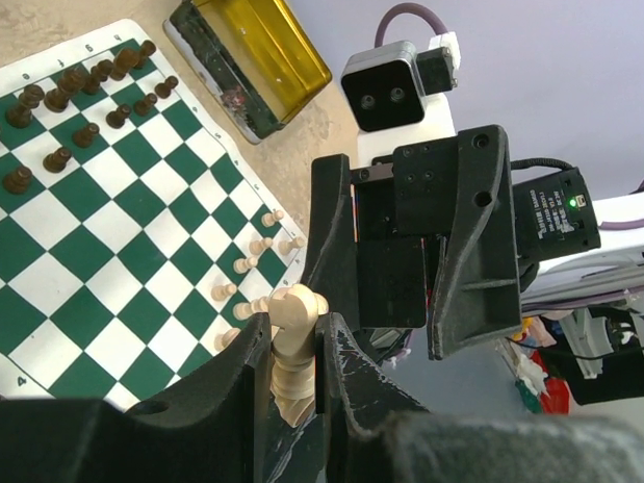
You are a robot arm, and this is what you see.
The surface at (509,306) is at a depth of twenty-one centimetres.
Seen from the camera, the surface at (519,23) lies at a depth of sixty-three centimetres.
Along the camera's viewing axis, the surface at (482,332) is nineteen centimetres out.
From the surface at (48,286) to the surface at (482,332) it is thirty-one centimetres.
Measured from the camera, the surface at (48,286) is thirty-four centimetres away.
The surface at (352,53) and the surface at (628,178) are forty-eight centimetres apart.
Out of the surface at (158,64) and the surface at (628,178), closest to the camera is the surface at (158,64).
